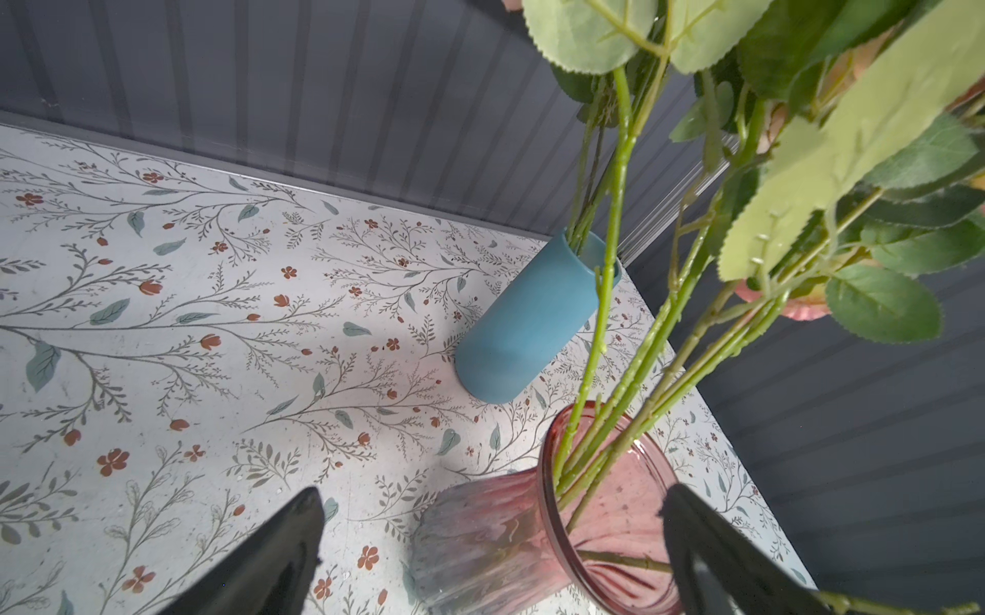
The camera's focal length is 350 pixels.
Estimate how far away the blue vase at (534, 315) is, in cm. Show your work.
True size ~ 8.2 cm
Edges: (505, 288), (566, 344)
Size in pixels = sqrt((566 - 505)**2 + (344 - 288)**2) = 83 px
Distance = focal length * true size / size in pixels = 350 * 8.2 / 83 = 34.6 cm
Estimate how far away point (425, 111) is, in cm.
49.5
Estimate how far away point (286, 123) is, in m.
0.455
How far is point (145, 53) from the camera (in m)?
0.366
